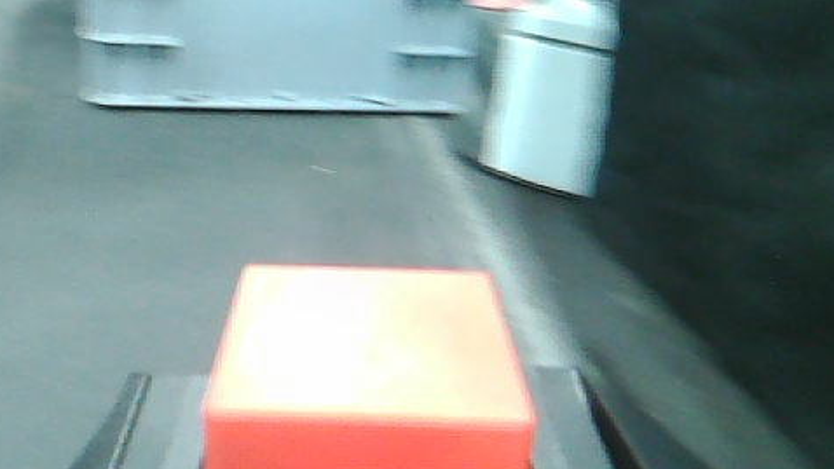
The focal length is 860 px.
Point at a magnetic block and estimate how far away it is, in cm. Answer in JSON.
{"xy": [372, 421], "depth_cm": 8.3}
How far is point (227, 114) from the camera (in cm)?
89.5
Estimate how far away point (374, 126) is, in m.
0.905
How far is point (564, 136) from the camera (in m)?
0.781
